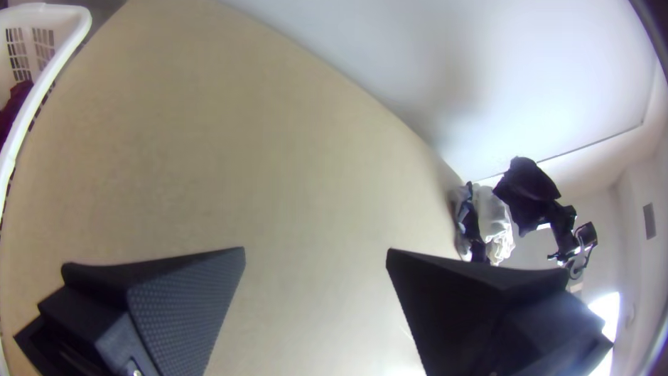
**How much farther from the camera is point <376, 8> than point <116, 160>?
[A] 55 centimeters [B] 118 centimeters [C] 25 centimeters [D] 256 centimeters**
[C] 25 centimeters

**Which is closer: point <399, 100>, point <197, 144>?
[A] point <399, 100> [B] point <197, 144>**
[B] point <197, 144>

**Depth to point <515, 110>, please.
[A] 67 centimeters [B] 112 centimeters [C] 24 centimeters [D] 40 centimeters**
[A] 67 centimeters

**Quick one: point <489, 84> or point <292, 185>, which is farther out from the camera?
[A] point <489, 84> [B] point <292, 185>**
[A] point <489, 84>

